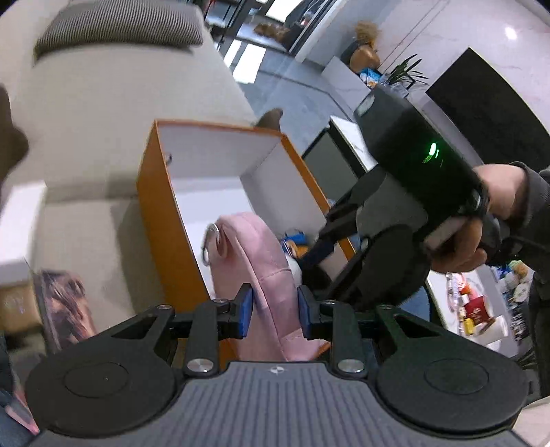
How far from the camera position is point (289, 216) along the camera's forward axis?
42.0 cm

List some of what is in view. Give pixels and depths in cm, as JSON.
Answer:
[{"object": "potted plant", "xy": [407, 74], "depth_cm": 197.9}, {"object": "pink pouch", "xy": [261, 275], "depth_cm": 13.9}]

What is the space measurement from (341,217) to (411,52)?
2.771m

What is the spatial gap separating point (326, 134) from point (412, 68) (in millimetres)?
1916

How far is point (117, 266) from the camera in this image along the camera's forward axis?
265 mm

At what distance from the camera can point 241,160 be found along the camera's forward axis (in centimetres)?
39.4

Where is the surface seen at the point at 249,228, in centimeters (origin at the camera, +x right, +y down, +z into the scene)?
(-1.9, 0.0, 15.0)

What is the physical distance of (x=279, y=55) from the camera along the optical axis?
2.401 metres

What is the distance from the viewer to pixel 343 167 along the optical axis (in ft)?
3.114

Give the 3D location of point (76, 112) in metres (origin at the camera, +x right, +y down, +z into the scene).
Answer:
(-0.376, -0.212, 0.321)

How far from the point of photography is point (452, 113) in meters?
1.731

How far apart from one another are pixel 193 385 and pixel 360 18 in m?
3.226

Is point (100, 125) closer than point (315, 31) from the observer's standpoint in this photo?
Yes

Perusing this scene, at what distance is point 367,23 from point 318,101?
1247mm

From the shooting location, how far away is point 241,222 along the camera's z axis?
0.150 metres

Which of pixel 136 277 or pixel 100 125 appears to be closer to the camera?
pixel 136 277

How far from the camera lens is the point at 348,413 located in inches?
1.71

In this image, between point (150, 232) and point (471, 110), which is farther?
point (471, 110)
